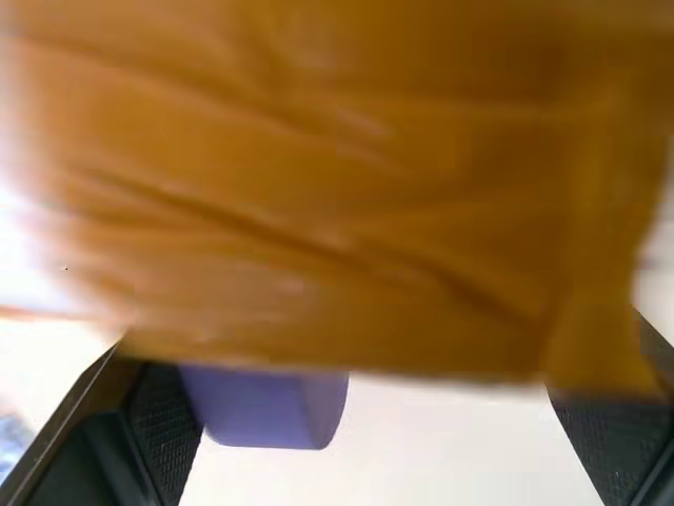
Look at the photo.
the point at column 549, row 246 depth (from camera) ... 2.4 inches
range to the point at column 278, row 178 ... 2.4 inches
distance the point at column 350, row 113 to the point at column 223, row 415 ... 2.1 inches
